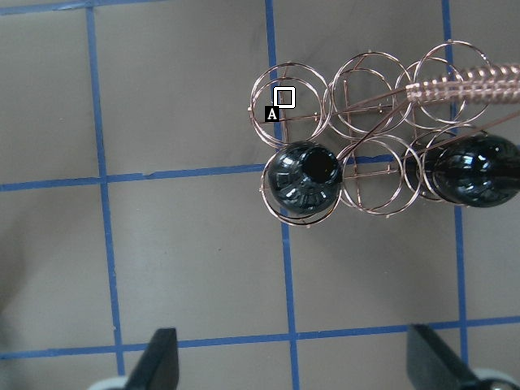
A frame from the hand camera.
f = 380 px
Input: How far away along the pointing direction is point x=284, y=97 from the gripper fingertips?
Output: Along where the gripper points, the separation between its tips and point x=284, y=97 is 36.4 cm.
